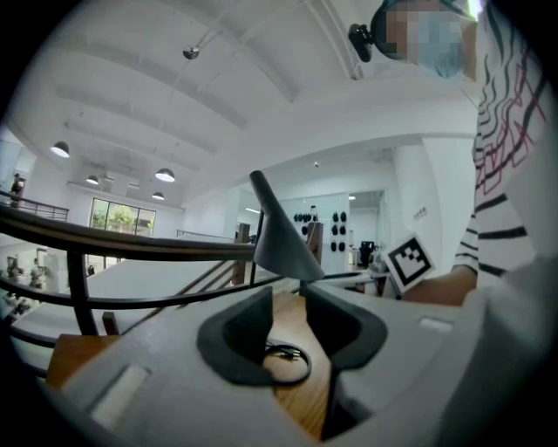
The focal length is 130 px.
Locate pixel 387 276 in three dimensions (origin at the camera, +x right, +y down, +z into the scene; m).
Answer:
(0.147, 0.078, 0.151)

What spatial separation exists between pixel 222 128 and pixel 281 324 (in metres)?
4.131

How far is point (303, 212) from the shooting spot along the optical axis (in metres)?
4.083

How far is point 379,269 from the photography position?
16.5cm

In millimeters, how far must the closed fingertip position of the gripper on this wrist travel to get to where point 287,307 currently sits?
667

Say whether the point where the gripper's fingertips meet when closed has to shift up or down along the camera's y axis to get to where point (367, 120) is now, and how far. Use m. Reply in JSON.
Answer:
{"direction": "up", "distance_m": 1.305}

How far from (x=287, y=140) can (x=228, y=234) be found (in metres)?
2.555

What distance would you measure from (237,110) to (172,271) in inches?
137.41

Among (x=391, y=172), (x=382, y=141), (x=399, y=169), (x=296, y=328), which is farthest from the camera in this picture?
(x=391, y=172)

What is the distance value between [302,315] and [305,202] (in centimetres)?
376.0

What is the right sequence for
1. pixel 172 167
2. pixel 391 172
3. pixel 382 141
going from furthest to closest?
pixel 172 167, pixel 391 172, pixel 382 141

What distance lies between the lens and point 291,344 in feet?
1.194

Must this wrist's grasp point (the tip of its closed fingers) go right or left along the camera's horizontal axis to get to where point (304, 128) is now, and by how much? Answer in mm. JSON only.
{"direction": "right", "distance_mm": 314}

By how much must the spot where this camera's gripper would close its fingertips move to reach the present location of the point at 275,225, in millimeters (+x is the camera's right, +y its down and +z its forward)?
(-27, -45, 170)

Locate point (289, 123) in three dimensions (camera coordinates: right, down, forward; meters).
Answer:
(0.090, -1.735, 2.008)

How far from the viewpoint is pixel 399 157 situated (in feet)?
7.093

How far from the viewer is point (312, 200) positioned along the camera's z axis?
3996mm

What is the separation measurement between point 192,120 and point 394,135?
4.160 metres

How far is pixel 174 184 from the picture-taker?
5.072 meters

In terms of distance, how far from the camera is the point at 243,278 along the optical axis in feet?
7.464

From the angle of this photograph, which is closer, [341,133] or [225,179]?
[341,133]

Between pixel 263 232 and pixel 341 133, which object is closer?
pixel 263 232

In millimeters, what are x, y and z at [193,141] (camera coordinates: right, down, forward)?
(-2686, -2367, 3088)

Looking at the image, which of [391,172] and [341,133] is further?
[391,172]

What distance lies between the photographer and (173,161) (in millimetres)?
3647

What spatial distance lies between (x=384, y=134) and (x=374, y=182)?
226.4cm

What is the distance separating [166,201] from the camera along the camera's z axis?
5.115 m
